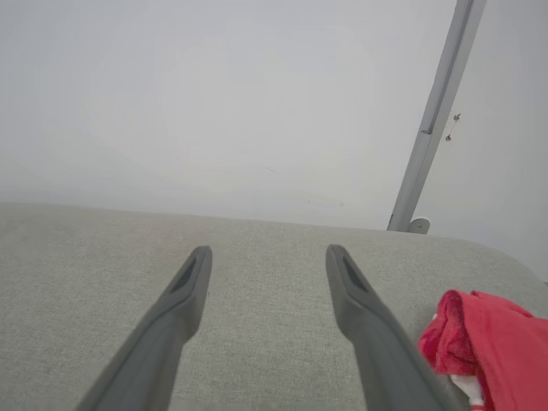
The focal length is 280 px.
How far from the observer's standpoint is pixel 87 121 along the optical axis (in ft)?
1.764

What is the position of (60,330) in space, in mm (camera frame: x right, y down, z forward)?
(-200, 118, 251)

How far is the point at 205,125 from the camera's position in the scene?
0.535 metres

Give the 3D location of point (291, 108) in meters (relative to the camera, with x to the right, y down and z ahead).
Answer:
(0.031, -0.175, 0.513)

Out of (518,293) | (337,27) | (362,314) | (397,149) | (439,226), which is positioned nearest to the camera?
(362,314)

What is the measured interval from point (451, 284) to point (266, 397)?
0.253 meters

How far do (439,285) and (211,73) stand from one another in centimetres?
46.7

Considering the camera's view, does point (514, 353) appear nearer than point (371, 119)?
Yes

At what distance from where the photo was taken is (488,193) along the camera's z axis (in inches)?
25.86

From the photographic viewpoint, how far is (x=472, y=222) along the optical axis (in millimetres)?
698

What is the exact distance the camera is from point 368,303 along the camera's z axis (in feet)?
0.260

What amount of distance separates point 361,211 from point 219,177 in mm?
312

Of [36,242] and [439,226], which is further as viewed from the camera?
[439,226]

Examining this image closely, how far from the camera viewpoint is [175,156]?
56.8cm

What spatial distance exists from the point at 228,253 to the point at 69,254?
20.2 centimetres

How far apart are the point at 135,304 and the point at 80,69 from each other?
0.453 m

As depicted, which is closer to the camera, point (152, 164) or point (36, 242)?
point (36, 242)

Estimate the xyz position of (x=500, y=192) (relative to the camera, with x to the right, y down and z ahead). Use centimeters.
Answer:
(51.7, -2.9, 65.5)

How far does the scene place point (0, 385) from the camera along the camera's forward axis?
209mm

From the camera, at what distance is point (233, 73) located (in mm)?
483

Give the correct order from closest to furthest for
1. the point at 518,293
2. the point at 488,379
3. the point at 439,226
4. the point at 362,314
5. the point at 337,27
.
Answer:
the point at 362,314, the point at 488,379, the point at 518,293, the point at 337,27, the point at 439,226

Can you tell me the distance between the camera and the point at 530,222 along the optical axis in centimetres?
69.3

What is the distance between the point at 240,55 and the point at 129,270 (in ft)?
1.232
